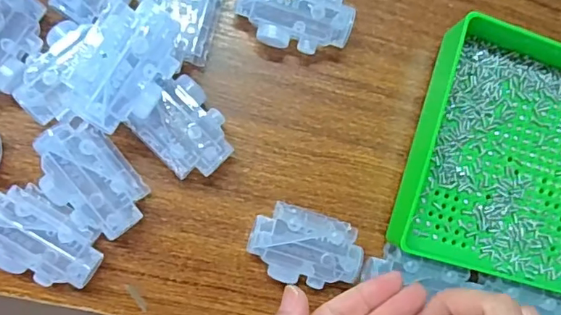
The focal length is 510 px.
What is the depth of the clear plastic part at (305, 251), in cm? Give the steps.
Endpoints: (250, 232), (362, 267)
True size: about 7.4 cm
Size in pixels = sqrt((362 - 250)^2 + (267 - 232)^2) = 117 px
Depth = focal length * true size / size in pixels = 510 * 7.4 / 117 = 32.3 cm
